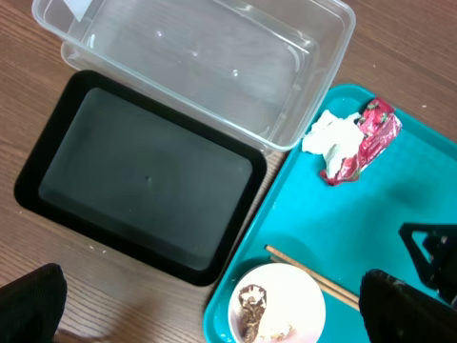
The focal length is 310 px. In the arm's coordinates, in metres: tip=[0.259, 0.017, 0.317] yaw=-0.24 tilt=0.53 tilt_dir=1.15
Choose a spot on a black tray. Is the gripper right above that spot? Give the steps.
Black tray: at (140, 177)
Spot straight below the gripper: (187, 213)
Offset right in the picture ≈ -0.063 m
Offset up in the picture ≈ 0.047 m
Picture right, in the arm's axes = (cos(yaw), sin(yaw)) = (cos(-0.24), sin(-0.24)) = (0.971, -0.238)
Picture up, in the arm's axes = (-sin(yaw), cos(yaw)) = (0.238, 0.971)
Move = offset right · picture right + offset up · picture up = -0.063 · (0.971, -0.238) + 0.047 · (0.238, 0.971) = (-0.050, 0.061) m
New position = tip + move = (0.259, 0.017) + (-0.050, 0.061) = (0.209, 0.078) m
Length of the move = √((-0.050)² + 0.061²) = 0.079 m
Lined up (within 0.02 m)? 0.079 ≥ 0.02, so no
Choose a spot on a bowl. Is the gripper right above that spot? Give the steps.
Bowl: at (294, 295)
Spot straight below the gripper: (187, 213)
Offset right in the picture ≈ 0.139 m
Offset up in the picture ≈ -0.105 m
Picture right, in the arm's axes = (cos(yaw), sin(yaw)) = (cos(-0.24), sin(-0.24)) = (0.971, -0.238)
Picture up, in the arm's axes = (-sin(yaw), cos(yaw)) = (0.238, 0.971)
Move = offset right · picture right + offset up · picture up = 0.139 · (0.971, -0.238) + (-0.105) · (0.238, 0.971) = (0.110, -0.135) m
New position = tip + move = (0.259, 0.017) + (0.110, -0.135) = (0.369, -0.118) m
Length of the move = √(0.110² + (-0.135)²) = 0.174 m
Lined up (within 0.02 m)? 0.174 ≥ 0.02, so no
